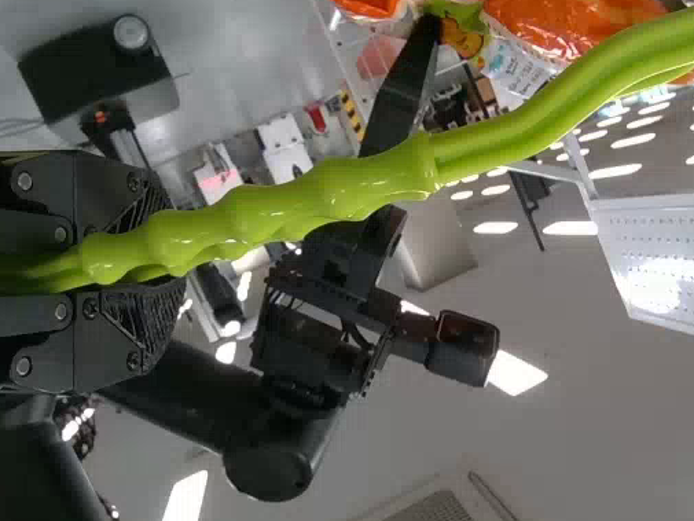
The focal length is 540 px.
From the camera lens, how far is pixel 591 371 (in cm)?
293.5

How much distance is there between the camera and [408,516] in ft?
8.056

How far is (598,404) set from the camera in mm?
2656

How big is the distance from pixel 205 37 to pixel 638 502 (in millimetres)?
3049

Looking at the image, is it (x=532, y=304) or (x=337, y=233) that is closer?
(x=337, y=233)

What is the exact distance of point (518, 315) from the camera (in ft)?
12.856

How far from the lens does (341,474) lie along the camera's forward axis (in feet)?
10.081

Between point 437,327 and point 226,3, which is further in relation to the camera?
point 226,3

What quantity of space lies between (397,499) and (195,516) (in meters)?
1.441

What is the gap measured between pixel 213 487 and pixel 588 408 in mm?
2433

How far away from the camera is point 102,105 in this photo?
7.824ft

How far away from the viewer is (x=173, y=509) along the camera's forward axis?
3.523m

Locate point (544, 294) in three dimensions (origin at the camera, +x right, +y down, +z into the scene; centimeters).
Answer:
(150.0, 26.0, 403.1)

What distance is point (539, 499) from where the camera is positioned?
2.256 m

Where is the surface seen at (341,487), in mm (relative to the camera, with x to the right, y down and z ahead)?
(-30, 1256, 2960)

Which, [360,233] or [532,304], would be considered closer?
[360,233]

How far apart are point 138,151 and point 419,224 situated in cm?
330.7

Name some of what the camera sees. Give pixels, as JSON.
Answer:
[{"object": "green handle", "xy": [300, 205]}]
